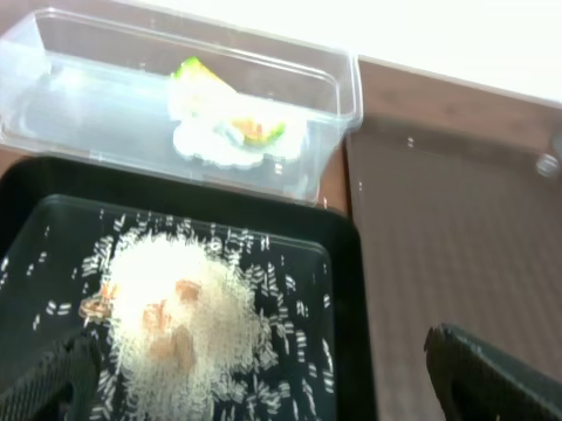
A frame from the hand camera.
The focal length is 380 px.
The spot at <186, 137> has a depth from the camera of 318 millimeters.
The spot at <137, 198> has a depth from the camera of 309 millimeters.
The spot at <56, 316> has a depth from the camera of 245 millimeters.
